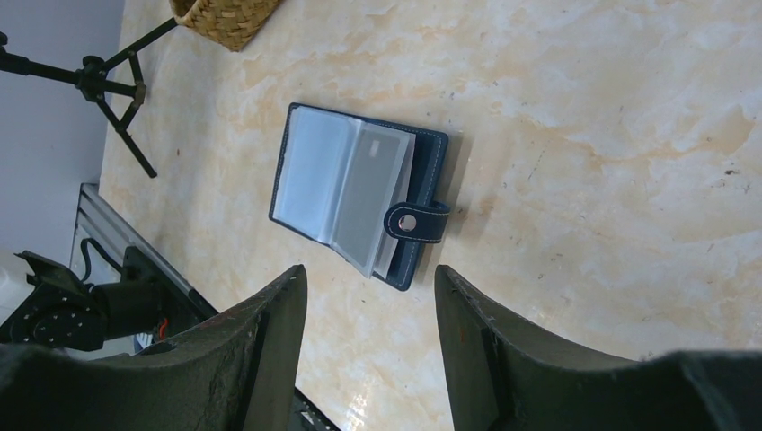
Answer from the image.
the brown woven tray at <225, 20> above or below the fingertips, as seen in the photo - Above.
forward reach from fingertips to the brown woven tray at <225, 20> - 26.7 centimeters.
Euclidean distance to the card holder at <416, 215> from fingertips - 8.2 centimeters.
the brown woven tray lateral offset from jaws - Left by 13.0 centimeters.
